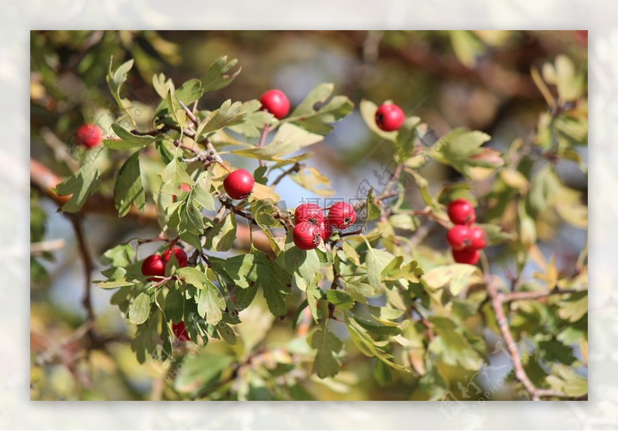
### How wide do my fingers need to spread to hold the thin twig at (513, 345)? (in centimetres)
0.4

